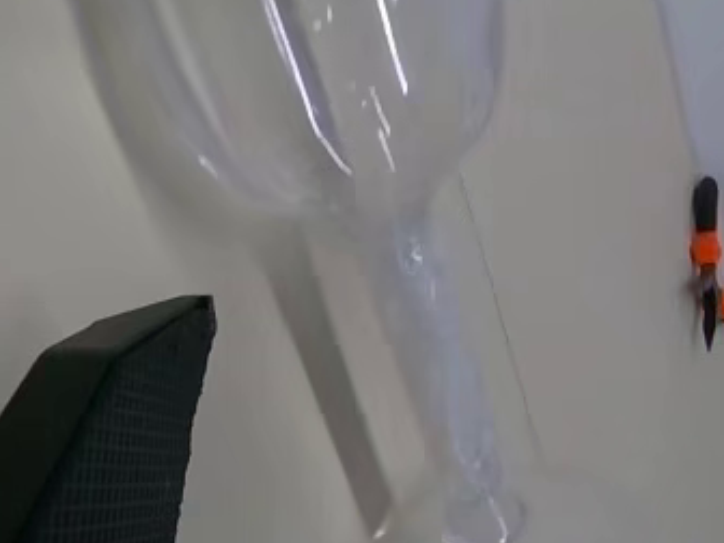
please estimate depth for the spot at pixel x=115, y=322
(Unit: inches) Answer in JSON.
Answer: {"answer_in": 3.6}
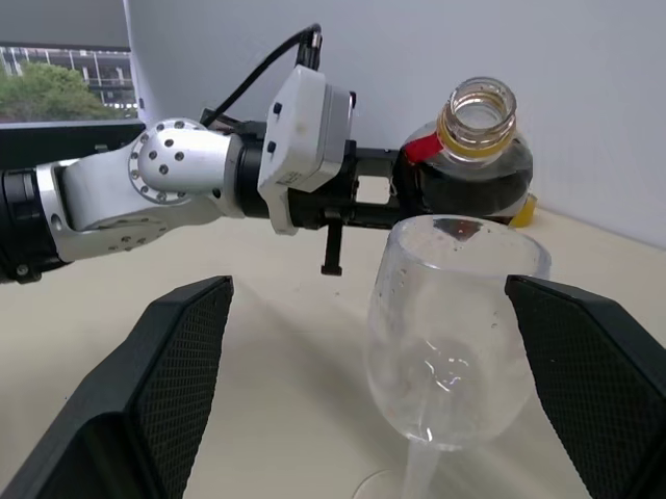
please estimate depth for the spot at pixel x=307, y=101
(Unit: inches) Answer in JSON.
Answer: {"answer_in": 7.2}
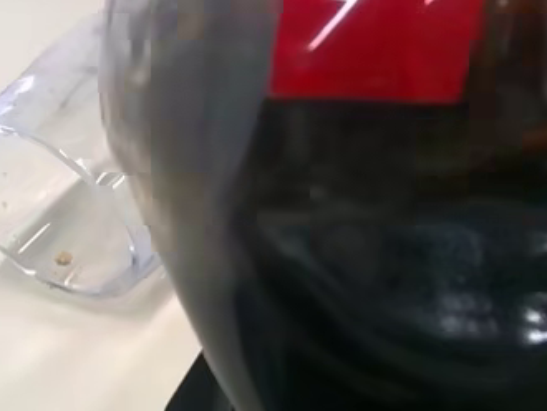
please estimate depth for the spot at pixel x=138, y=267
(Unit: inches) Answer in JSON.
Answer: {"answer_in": 8.5}
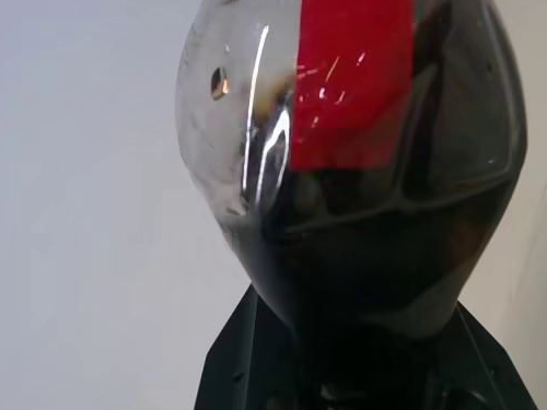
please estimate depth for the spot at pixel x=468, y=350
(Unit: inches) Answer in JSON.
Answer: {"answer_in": 2.6}
